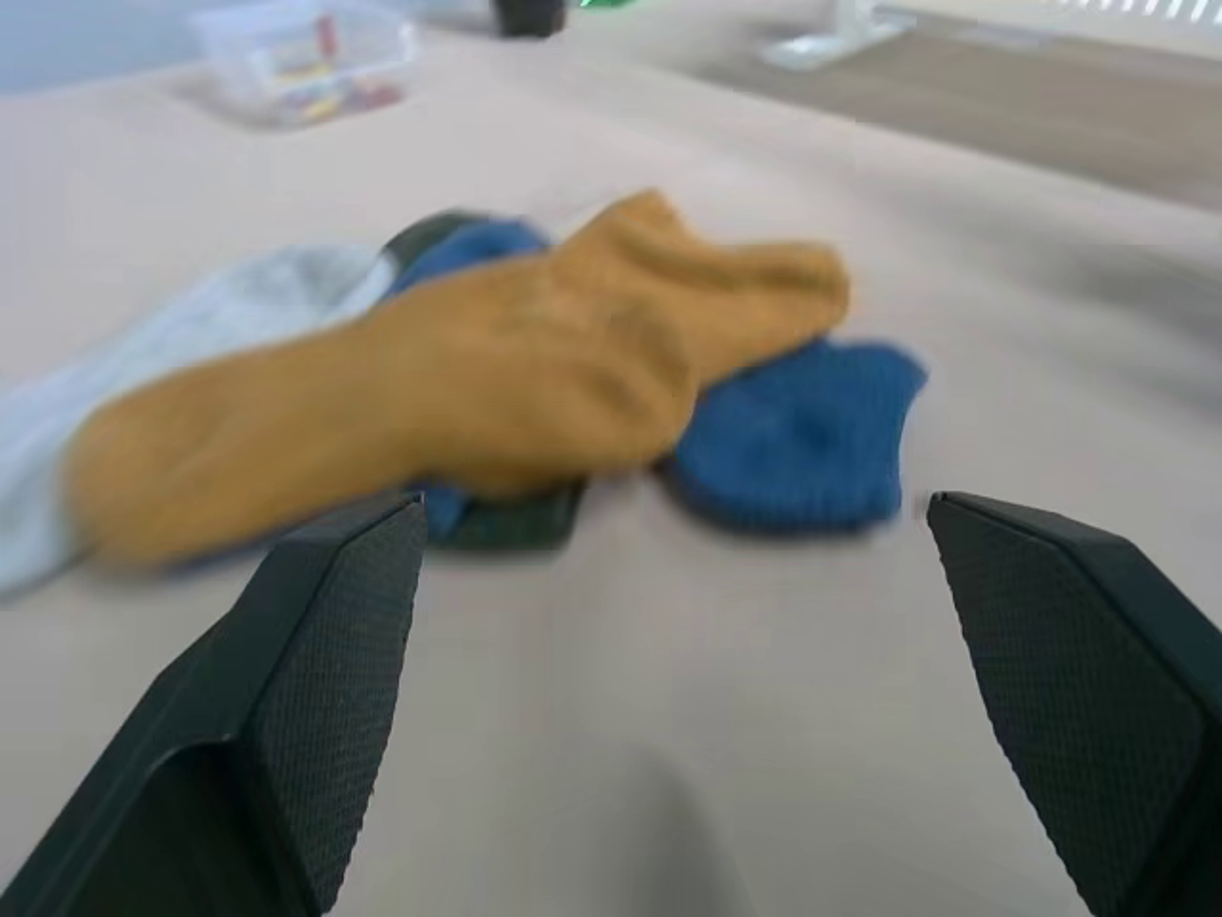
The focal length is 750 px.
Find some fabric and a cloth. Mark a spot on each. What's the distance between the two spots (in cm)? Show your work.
Fabric: at (516, 377), depth ≈ 20.3 cm
Cloth: at (791, 444), depth ≈ 21.1 cm
Gap in the image plane ≈ 7.8 cm
Depth gap = 21.1 - 20.3 = 0.8 cm
Straight-line distance = √(gap in the image plane² + depth gap²) = √(7.8² + 0.8²) = 7.8 cm
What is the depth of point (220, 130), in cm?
47.2
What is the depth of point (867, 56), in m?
0.547
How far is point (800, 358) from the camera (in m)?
0.243
